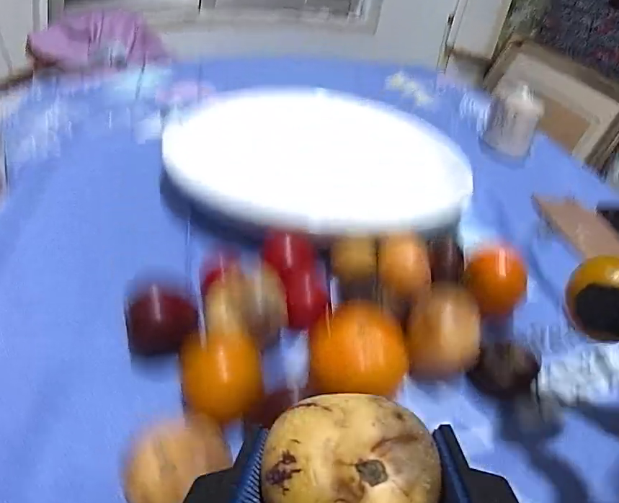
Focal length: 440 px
less depth (pixel [217, 53] vs pixel [576, 282]): pixel [576, 282]
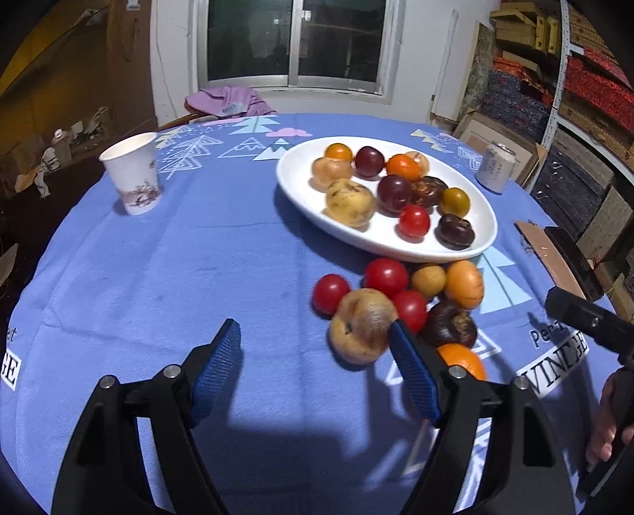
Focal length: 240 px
less depth (pixel [212, 258] vs pixel [252, 206]): pixel [212, 258]
